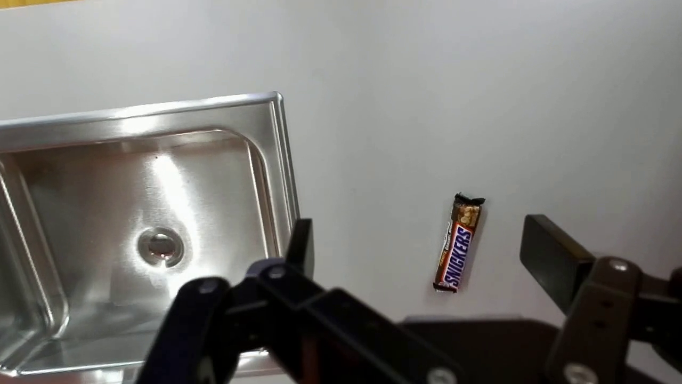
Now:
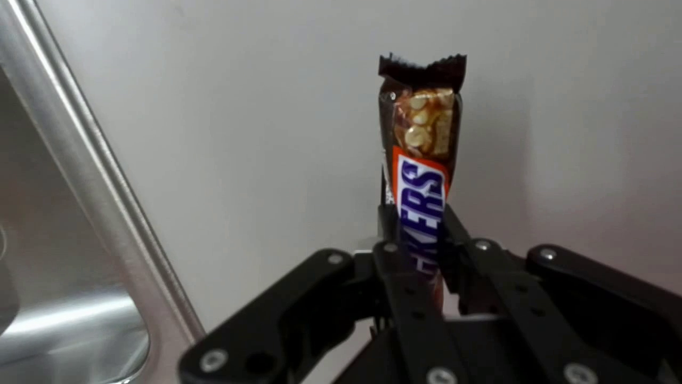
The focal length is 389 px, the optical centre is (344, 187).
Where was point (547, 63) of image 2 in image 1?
[508, 239]
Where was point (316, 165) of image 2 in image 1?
[395, 262]
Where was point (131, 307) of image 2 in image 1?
hidden
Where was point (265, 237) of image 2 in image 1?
[361, 290]
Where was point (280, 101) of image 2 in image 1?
[386, 232]
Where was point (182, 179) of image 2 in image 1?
[331, 257]
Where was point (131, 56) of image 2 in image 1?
[326, 203]
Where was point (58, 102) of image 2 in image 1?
[287, 216]
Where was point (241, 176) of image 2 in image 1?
[359, 261]
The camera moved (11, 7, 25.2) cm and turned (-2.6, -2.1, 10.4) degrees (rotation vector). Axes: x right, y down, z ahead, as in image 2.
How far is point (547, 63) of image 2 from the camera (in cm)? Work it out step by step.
Same point in image 1: (508, 239)
Lens distortion: small
Without the rotation = (508, 239) rotated by (2.6, 2.1, -10.4) degrees = (530, 190)
Disparity in y = 190 − 63 = 127 px
Pixels from centre = 190 − 187 = 3 px
Depth = (focal length × move down − pixels from centre × move ahead) ÷ disparity = (389 × 7 − 3 × 25.2) ÷ 127 = (2723 − 75.6) ÷ 127 = 2647.4 ÷ 127 = 20.8 cm
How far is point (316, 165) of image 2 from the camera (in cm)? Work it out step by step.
Same point in image 1: (395, 262)
Lens distortion: small
Without the rotation = (395, 262) rotated by (2.6, 2.1, -10.4) degrees = (420, 233)
Disparity in x = 420 − 316 = 104 px
Pixels from centre = 420 − 344 = 76 px
Depth = (focal length × move right − pixels from centre × move ahead) ÷ disparity = (389 × 11 − 76 × 25.2) ÷ 104 = (4279 − 1915.2) ÷ 104 = 2363.8 ÷ 104 = 22.7 cm
